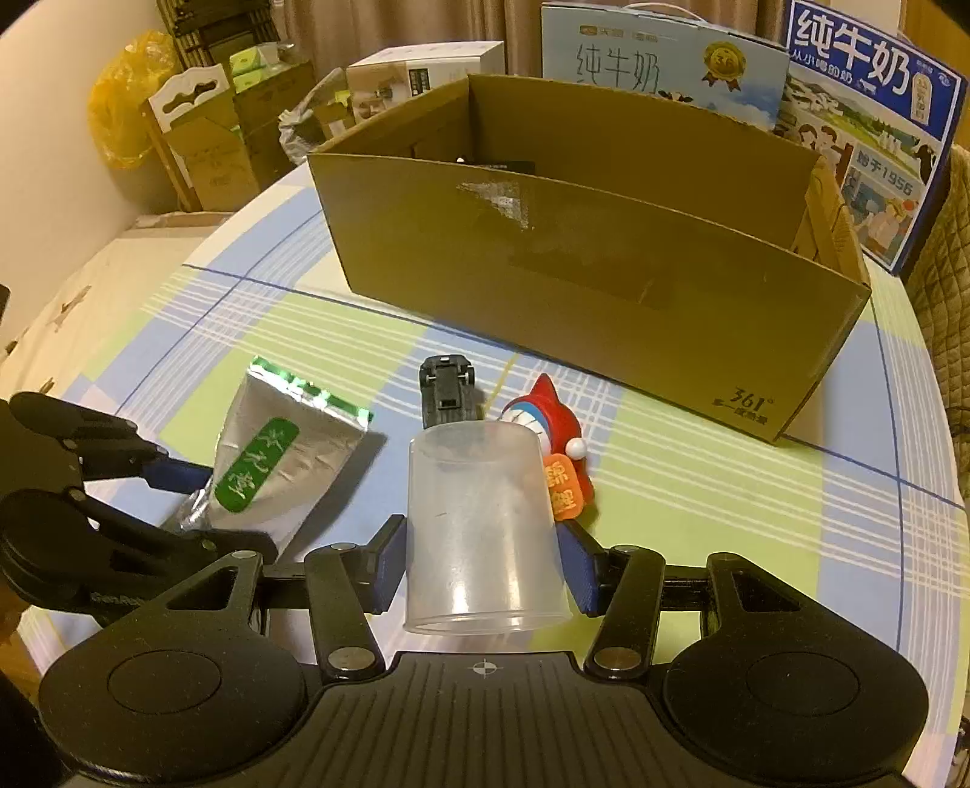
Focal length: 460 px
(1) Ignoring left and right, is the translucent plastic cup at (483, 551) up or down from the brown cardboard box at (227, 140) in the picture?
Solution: Down.
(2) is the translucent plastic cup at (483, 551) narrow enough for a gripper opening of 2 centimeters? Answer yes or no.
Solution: No.
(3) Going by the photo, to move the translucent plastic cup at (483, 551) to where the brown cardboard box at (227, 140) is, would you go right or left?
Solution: Left.
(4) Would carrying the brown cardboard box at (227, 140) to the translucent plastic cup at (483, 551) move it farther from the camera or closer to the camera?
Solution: Closer.
